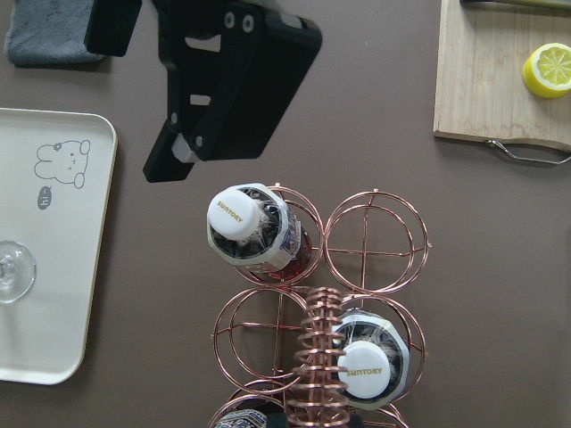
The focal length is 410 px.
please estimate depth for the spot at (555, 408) The spot at (555, 408) sits about 44.0 cm away.
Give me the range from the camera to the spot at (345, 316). Roughly 32.5 cm.
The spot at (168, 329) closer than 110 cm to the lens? yes
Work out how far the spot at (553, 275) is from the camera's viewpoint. 46.4 cm, roughly.
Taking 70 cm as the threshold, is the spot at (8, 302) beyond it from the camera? no
